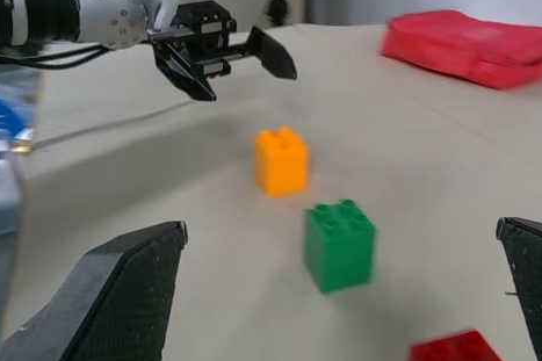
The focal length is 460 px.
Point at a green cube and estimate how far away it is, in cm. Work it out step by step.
Location: (338, 232)
Opposite edges: (340, 203), (340, 289)
Apparent span = 289 - 203 = 86 px
Physical span ≈ 4.7 cm
Depth = focal length · physical span / apparent span = 460 · 4.7 / 86 = 25.1 cm
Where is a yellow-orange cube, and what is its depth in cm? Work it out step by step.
Location: (281, 152)
Opposite edges: (282, 127), (282, 194)
Apparent span = 194 - 127 = 67 px
Physical span ≈ 5.1 cm
Depth = focal length · physical span / apparent span = 460 · 5.1 / 67 = 35.0 cm
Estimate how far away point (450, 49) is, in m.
0.611
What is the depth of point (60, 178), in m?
0.352
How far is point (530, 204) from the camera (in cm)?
33.2
